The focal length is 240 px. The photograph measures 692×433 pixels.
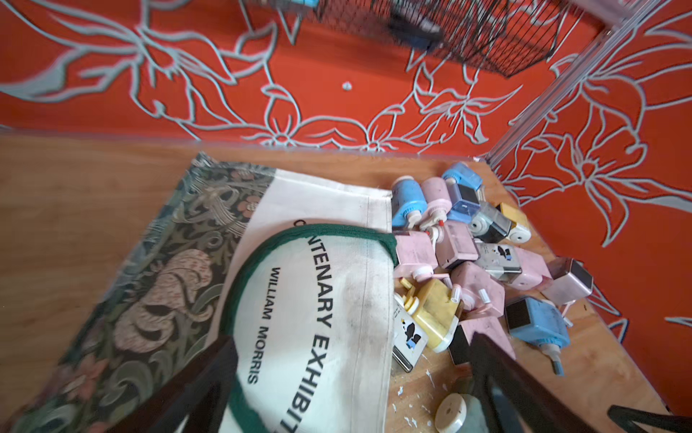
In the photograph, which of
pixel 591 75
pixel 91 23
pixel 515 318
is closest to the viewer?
pixel 91 23

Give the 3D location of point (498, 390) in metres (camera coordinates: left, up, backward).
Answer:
(-0.044, -0.050, -0.071)

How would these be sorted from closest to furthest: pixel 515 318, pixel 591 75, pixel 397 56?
pixel 515 318 < pixel 397 56 < pixel 591 75

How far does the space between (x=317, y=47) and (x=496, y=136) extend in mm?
621

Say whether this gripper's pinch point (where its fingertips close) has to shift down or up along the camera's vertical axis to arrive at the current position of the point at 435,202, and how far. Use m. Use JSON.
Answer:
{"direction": "up", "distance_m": 0.062}

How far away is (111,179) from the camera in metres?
0.360

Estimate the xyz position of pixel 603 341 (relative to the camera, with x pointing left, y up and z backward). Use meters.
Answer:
(-0.521, -0.255, -0.495)

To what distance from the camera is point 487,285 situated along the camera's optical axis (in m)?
0.412

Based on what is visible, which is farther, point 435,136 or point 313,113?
point 435,136

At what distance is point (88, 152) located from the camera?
0.374 meters

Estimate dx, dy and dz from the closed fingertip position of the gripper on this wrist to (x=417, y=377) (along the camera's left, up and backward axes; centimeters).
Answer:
(-9.5, -16.9, -24.3)

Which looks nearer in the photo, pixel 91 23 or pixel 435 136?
pixel 91 23

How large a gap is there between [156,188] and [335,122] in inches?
13.70

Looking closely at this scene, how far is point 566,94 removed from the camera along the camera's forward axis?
2.110 feet

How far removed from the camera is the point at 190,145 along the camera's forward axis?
44.4cm

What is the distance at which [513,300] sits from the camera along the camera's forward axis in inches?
17.64

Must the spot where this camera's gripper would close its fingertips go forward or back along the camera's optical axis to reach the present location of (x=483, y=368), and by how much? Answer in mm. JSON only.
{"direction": "back", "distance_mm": 17}

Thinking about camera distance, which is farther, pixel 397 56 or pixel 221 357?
pixel 397 56

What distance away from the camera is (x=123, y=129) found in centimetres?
41.2

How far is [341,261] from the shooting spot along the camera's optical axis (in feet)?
0.752

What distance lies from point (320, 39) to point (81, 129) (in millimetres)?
413

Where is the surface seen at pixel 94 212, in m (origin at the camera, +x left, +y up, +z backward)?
(0.346, -0.004, -0.327)

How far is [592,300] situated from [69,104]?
112.3cm

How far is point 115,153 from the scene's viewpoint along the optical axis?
386mm

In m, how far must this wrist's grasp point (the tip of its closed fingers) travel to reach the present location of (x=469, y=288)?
0.370

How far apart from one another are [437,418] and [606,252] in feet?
1.945

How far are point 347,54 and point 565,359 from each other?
2.140ft
